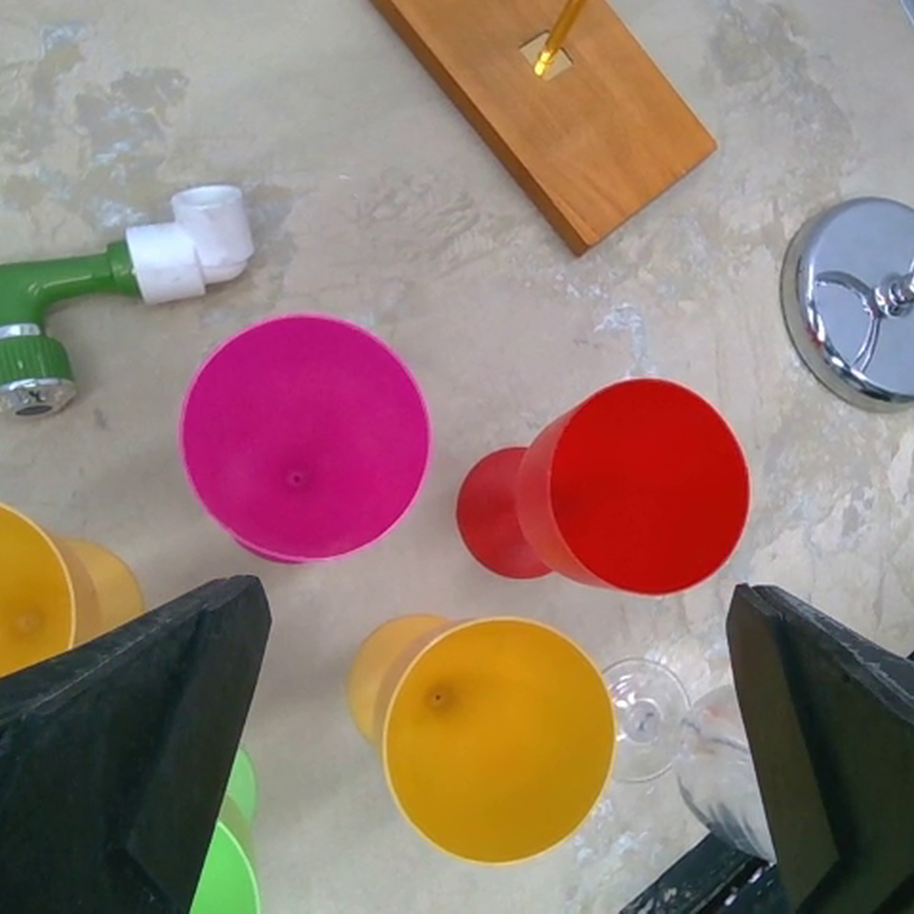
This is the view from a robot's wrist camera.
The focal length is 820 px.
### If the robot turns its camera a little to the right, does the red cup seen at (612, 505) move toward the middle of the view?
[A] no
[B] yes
B

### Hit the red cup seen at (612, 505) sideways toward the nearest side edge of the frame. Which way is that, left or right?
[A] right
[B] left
A

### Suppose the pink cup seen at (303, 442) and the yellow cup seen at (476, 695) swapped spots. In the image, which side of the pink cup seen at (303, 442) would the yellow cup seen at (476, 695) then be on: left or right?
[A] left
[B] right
A

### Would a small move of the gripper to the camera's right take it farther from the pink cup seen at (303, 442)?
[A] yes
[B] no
A

